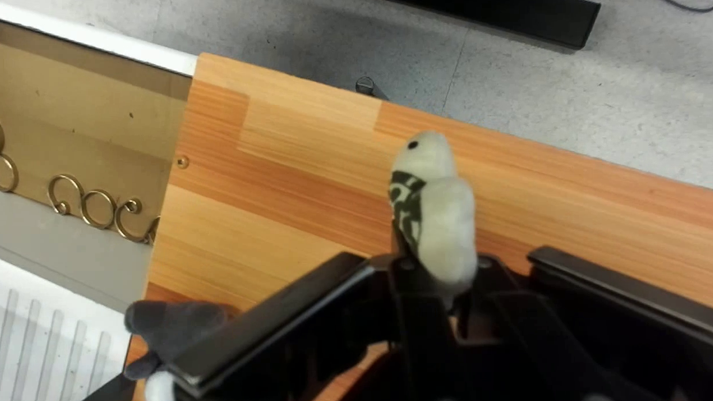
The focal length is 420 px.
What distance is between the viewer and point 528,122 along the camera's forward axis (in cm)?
74.0

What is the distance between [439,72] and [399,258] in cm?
68.9

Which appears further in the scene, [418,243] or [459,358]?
[418,243]

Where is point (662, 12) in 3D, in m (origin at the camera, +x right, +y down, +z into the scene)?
(0.489, -0.301, 0.682)

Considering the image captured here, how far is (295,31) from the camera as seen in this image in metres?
0.806

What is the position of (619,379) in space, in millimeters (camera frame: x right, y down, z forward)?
(47, 32, 76)

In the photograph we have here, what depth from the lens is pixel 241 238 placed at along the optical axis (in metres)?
0.239

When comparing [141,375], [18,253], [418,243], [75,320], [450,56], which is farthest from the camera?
[450,56]

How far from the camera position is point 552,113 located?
73.2cm

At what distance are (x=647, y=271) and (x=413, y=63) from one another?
2.084ft

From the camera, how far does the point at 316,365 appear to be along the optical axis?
0.351 feet

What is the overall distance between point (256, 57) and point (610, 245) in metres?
0.763

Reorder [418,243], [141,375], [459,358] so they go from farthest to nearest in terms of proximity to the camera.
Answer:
[141,375] → [418,243] → [459,358]

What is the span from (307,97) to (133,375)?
0.166m

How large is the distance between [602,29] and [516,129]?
0.205 meters

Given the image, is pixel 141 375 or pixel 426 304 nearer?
pixel 426 304

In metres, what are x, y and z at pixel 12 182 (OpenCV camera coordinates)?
(-0.317, -0.016, 0.387)

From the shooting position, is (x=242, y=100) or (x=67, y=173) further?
(x=67, y=173)

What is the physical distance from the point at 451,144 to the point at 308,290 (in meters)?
0.127

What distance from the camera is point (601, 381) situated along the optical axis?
2.89 inches

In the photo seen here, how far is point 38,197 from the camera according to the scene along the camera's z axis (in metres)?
0.388

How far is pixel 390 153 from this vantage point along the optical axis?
21.8 cm

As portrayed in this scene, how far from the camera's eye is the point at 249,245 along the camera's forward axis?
0.238 meters
